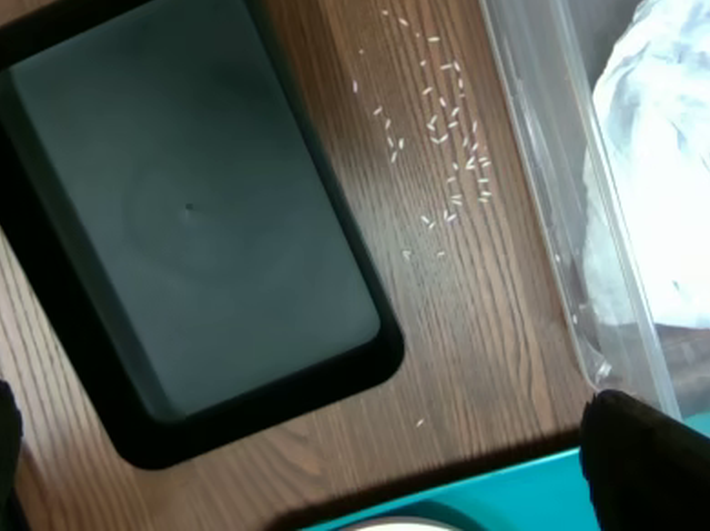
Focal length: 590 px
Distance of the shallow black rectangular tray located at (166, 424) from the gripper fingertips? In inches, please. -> 13.0in.
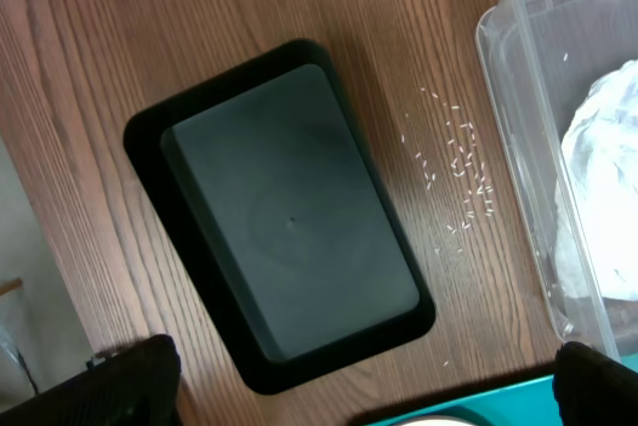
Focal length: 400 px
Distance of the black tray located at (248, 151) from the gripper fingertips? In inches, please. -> 12.0in.
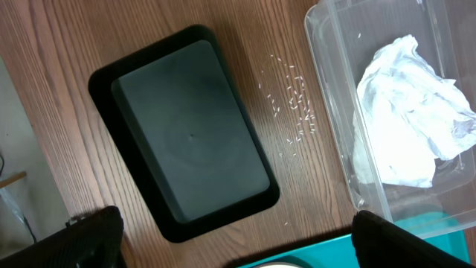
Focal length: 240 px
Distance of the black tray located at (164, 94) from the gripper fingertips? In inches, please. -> 12.0in.
